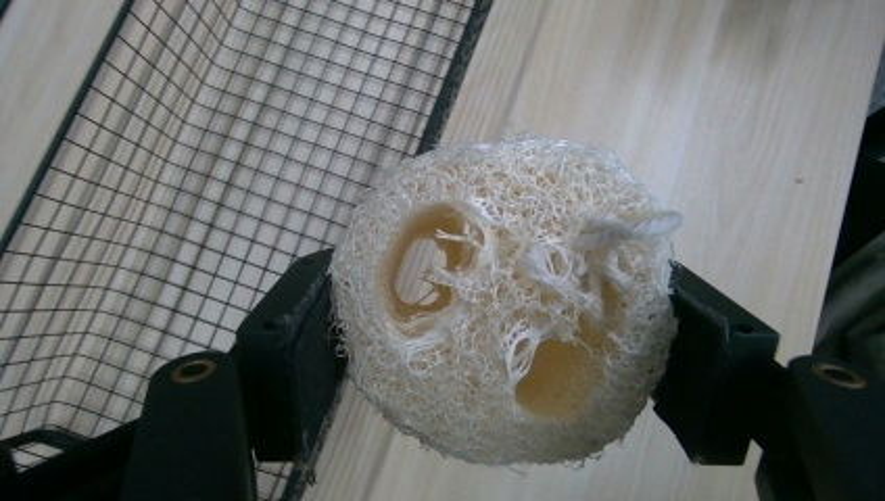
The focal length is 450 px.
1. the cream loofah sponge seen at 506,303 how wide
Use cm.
5.9 centimeters
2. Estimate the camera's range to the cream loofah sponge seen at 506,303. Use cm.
7.6 centimeters
